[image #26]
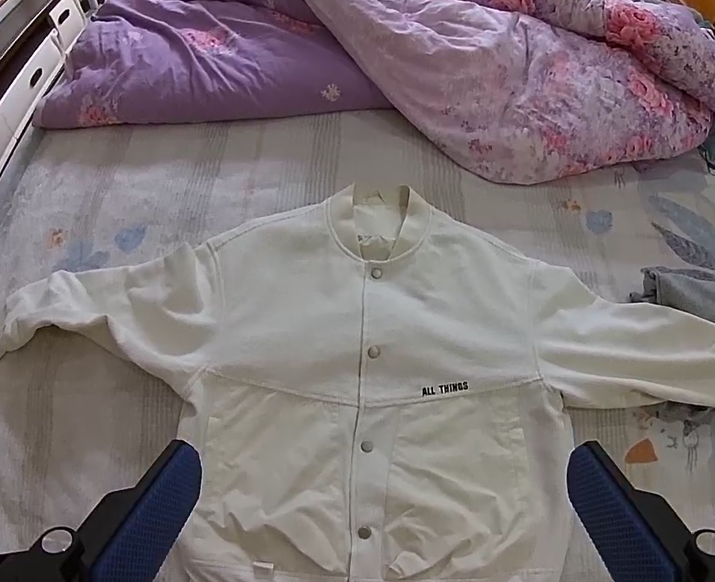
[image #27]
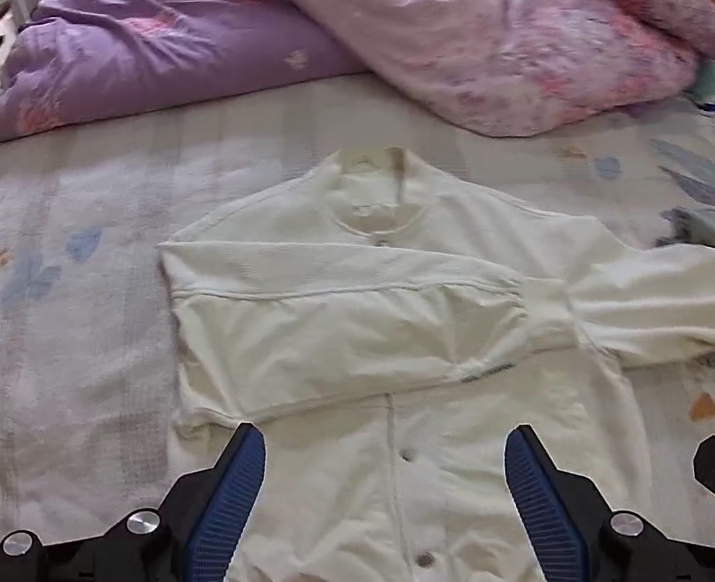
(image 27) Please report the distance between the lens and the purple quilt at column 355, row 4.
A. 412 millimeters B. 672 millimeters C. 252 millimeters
B
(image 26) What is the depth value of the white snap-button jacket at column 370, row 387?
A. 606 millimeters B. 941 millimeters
A
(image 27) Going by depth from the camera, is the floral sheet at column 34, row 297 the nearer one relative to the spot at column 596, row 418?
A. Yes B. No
B
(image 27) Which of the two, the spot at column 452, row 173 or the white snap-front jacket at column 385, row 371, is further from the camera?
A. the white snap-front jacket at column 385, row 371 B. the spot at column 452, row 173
B
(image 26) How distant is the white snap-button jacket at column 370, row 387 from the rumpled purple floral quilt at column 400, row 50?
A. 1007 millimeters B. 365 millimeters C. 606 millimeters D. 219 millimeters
C
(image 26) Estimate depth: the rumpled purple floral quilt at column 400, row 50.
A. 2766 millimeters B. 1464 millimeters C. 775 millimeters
C
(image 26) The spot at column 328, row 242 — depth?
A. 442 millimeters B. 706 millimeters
B
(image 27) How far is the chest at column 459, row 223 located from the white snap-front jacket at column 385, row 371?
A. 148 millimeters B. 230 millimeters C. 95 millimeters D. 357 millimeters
B
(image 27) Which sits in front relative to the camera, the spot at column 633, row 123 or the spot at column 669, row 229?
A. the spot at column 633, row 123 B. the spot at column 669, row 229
B
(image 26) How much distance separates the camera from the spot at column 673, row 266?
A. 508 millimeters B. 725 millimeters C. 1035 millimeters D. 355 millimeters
B
